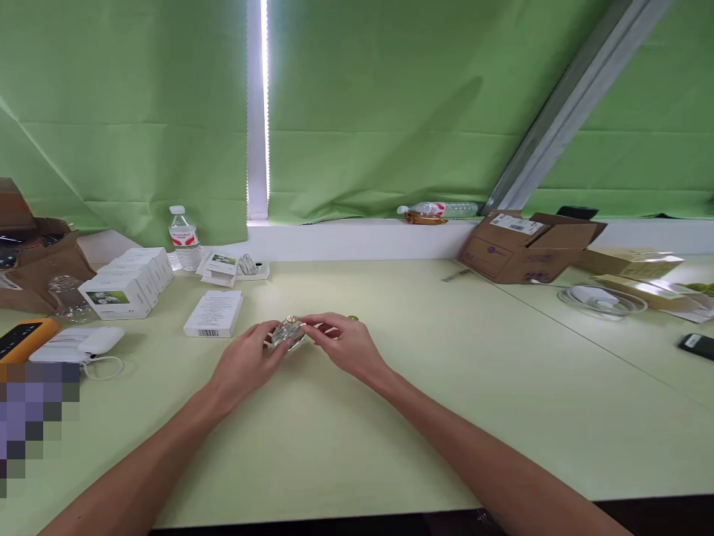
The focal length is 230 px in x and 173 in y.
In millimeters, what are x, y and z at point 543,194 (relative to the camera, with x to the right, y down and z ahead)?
(591, -331, 1009)

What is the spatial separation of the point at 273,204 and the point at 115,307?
0.498 metres

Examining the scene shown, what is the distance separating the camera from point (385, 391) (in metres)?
0.292

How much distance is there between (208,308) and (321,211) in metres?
0.468

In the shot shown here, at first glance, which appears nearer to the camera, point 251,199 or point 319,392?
point 319,392

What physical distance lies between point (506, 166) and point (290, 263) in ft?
2.286

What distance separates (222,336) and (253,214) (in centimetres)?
44.0

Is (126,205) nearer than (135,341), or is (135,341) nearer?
(135,341)

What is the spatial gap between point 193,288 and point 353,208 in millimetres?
533

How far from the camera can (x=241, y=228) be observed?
0.545 metres

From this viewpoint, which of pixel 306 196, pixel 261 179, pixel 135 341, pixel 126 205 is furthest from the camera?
pixel 306 196

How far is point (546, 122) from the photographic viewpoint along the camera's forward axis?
69.5 cm

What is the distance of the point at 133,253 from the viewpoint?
1.289 feet

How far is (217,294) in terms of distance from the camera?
42.6 centimetres

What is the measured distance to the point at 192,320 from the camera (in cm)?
34.4

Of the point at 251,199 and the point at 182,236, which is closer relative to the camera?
the point at 182,236

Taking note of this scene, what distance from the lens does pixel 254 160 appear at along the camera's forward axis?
1.655 ft

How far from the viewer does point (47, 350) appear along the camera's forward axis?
231mm

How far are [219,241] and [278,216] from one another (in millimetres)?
195

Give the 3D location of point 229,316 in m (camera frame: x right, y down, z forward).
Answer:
(-0.225, 0.118, 0.376)

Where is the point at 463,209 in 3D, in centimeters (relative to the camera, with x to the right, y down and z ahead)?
(29.1, -22.9, 80.3)

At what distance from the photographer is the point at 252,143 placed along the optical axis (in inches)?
18.62

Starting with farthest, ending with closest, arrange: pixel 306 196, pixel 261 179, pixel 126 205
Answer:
pixel 306 196
pixel 261 179
pixel 126 205
